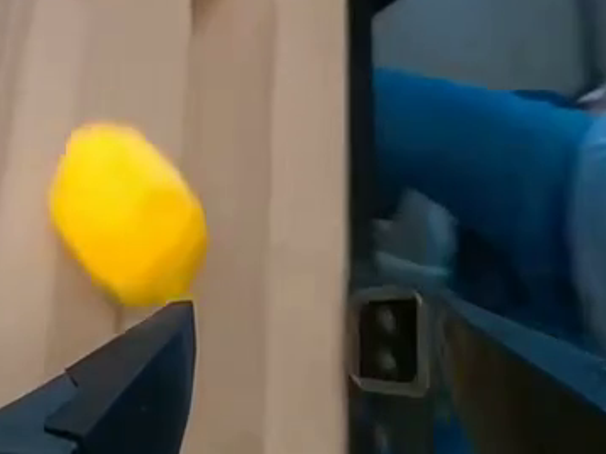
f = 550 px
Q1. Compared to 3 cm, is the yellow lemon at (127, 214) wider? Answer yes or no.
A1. Yes

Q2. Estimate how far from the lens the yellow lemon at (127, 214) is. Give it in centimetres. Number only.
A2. 17.9

